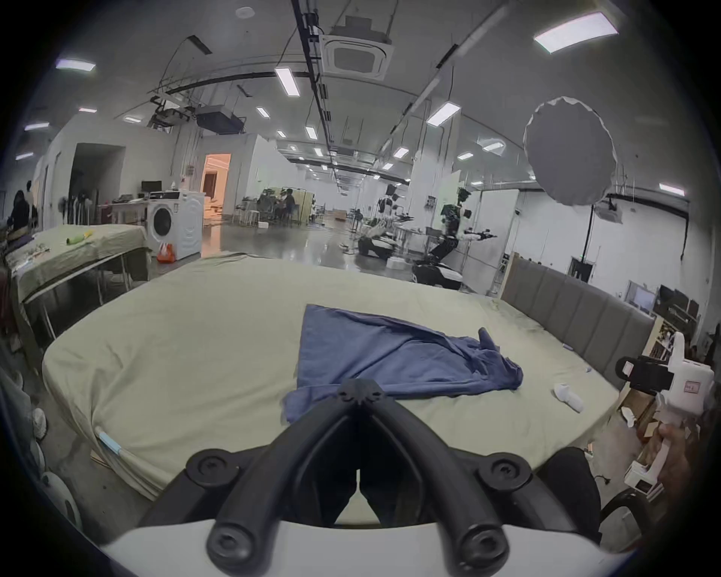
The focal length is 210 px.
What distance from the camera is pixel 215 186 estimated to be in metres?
5.822

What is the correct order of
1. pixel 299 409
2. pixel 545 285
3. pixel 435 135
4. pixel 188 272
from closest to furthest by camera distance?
pixel 299 409
pixel 188 272
pixel 545 285
pixel 435 135

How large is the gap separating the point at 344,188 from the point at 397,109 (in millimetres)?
3567

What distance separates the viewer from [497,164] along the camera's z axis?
691.4 cm

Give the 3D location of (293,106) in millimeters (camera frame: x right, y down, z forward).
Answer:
(-2366, -6457, 5445)

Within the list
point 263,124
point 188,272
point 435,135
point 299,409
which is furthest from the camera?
point 263,124

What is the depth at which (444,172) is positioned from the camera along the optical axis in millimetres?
5625

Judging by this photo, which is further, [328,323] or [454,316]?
[454,316]

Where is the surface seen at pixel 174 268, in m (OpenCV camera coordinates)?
(-2.039, -0.234, 1.748)

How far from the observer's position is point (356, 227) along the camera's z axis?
297.06 inches

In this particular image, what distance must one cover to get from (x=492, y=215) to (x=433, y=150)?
3.997 meters

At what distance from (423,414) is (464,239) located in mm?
2765

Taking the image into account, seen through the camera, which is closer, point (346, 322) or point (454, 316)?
point (346, 322)

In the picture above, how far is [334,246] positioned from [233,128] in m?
5.455

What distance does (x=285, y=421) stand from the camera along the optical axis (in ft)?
0.920

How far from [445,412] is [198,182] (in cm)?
866.9

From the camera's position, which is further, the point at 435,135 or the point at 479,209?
the point at 435,135

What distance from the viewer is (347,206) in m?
7.769

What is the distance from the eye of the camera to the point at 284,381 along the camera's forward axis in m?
0.363

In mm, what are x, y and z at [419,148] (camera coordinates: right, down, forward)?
(1863, -4421, 5601)

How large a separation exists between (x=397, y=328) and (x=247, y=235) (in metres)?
4.736

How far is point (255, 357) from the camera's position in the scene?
0.404 meters

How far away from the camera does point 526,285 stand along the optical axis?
1.154 m
